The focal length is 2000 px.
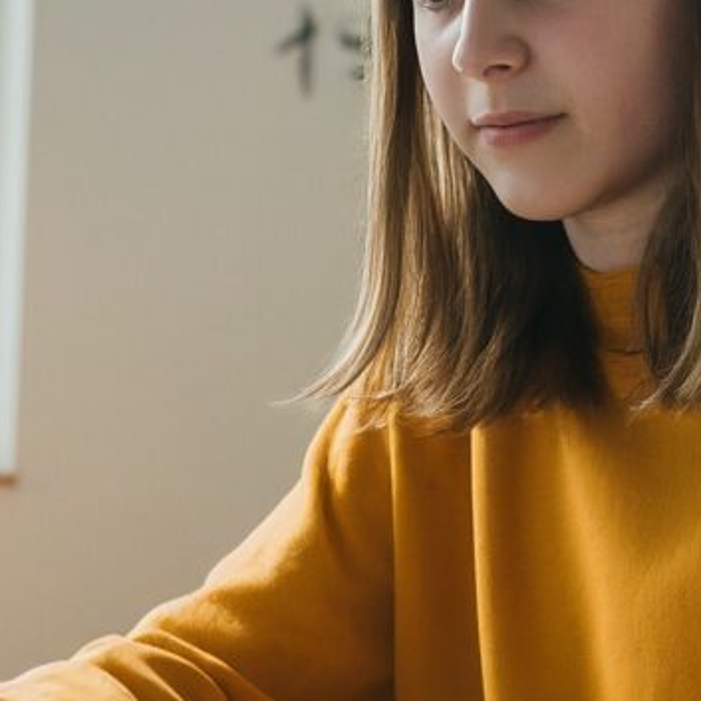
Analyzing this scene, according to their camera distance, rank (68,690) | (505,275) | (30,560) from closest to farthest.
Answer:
(68,690), (505,275), (30,560)

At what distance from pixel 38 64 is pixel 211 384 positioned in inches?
11.9

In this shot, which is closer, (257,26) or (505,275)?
(505,275)

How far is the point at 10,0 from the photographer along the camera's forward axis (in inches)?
66.4

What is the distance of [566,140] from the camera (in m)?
1.15

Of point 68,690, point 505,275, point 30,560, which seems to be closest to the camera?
point 68,690

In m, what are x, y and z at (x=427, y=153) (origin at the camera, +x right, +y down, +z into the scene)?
(0.05, -0.13, 1.33)

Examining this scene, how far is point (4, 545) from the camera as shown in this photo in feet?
5.27

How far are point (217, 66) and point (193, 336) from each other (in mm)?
231

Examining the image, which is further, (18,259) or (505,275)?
(18,259)

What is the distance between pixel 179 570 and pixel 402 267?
455mm

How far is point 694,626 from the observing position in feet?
3.55

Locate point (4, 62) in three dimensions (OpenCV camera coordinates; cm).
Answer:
(-29, -24, 169)

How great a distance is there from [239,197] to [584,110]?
0.60 metres

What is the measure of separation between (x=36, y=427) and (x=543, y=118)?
0.63m

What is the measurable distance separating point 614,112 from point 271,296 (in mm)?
615

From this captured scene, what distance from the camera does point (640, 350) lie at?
1177 millimetres

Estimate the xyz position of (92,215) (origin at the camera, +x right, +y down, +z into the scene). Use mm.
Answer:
(-212, -111, 1646)

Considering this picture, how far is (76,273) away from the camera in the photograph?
1.64 m

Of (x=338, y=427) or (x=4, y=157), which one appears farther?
(x=4, y=157)

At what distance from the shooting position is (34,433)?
1.62 m

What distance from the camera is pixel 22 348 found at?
1622 mm

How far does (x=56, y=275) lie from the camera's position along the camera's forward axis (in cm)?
164
